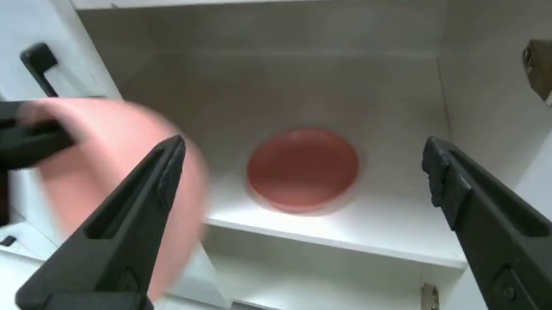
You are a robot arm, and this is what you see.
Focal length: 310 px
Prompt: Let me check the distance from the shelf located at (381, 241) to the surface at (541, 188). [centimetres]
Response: ~18.2 cm

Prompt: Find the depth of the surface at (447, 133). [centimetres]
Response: ~46.4 cm

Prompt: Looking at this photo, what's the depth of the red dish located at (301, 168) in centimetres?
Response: ~44.5 cm

